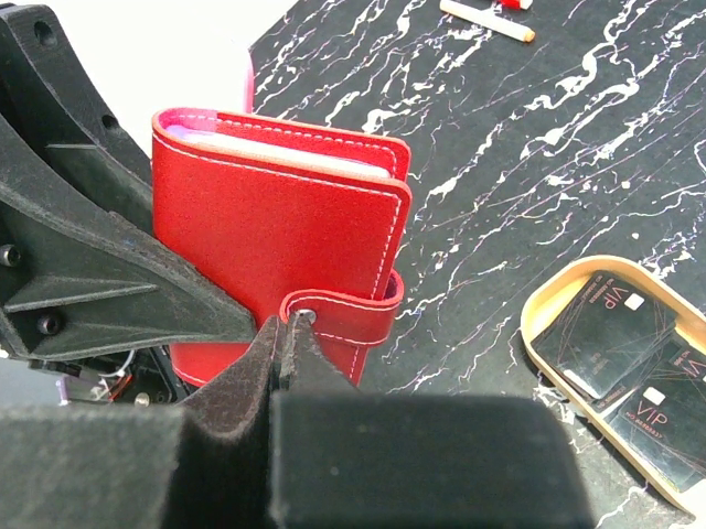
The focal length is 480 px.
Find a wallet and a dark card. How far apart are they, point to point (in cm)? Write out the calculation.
Wallet: pixel (282, 195), depth: about 12.9 cm
Dark card: pixel (611, 327), depth: about 35.6 cm
Difference across the image: about 24.2 cm
Depth difference = 35.6 - 12.9 = 22.7 cm
Straight-line distance = sqrt(difference across the image^2 + depth difference^2) = sqrt(24.2^2 + 22.7^2) = 33.2 cm
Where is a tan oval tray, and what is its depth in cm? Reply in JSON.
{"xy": [702, 500], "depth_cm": 31.5}
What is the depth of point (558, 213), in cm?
42.6
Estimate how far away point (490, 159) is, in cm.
47.1
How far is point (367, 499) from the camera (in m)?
0.029
